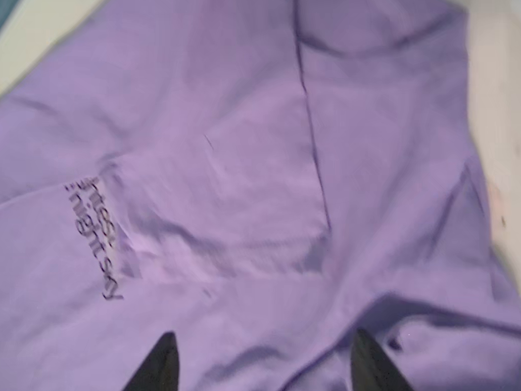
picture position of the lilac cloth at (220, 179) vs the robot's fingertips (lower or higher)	Higher.
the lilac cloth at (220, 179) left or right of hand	Left.
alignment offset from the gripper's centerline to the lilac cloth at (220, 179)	Left 3cm; down 4cm.
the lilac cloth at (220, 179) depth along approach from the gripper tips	14cm.
